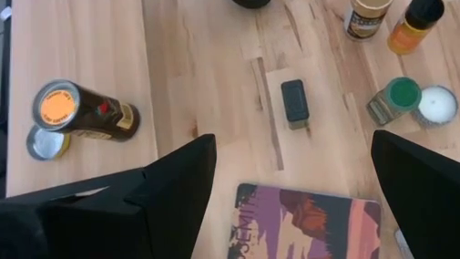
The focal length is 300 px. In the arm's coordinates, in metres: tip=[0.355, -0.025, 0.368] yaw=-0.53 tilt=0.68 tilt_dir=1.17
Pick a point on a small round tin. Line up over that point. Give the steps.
Small round tin: pixel (48, 143)
Spot straight below the gripper: (299, 185)
Offset right in the picture ≈ -0.300 m
Offset up in the picture ≈ 0.043 m
Picture right, in the arm's axes = (cos(yaw), sin(yaw)) = (cos(-0.53), sin(-0.53)) = (0.863, -0.506)
Picture up, in the arm's axes = (-sin(yaw), cos(yaw)) = (0.506, 0.863)
Move = offset right × picture right + offset up × picture up = -0.300 × (0.863, -0.506) + 0.043 × (0.506, 0.863) = (-0.237, 0.189) m
Goal = tip + move = (0.355, -0.025) + (-0.237, 0.189) = (0.118, 0.164) m
Distance to move = √((-0.237)² + 0.189²) = 0.303 m
Already lined up (within 0.02 m)? 0.303 ≥ 0.02, so no
